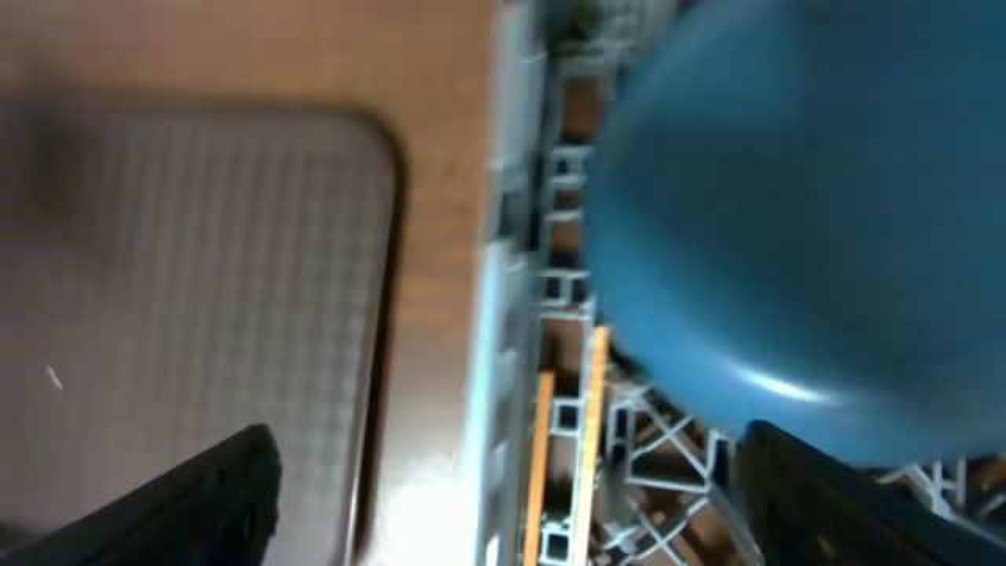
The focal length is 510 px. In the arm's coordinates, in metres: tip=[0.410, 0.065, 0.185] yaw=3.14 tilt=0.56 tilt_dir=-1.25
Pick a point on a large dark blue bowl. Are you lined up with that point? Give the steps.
Large dark blue bowl: at (788, 236)
Where the gripper would land: (566, 377)
Offset right in the image ~ 0.081 m
Offset up in the image ~ 0.057 m
Image right, in the arm's axes = (cos(yaw), sin(yaw)) = (cos(3.14), sin(3.14)) = (-1.000, 0.002)
Image up, in the arm's axes = (-sin(yaw), cos(yaw)) = (-0.002, -1.000)
Move = offset right * image right + offset up * image up = 0.081 * (-1.000, 0.002) + 0.057 * (-0.002, -1.000) = (-0.081, -0.057) m
Target = tip + move = (0.410, 0.065) + (-0.081, -0.057) = (0.329, 0.008) m
Distance to move = sqrt((-0.081)**2 + (-0.057)**2) = 0.099 m
Lined up (within 0.02 m)? 0.099 >= 0.02, so no
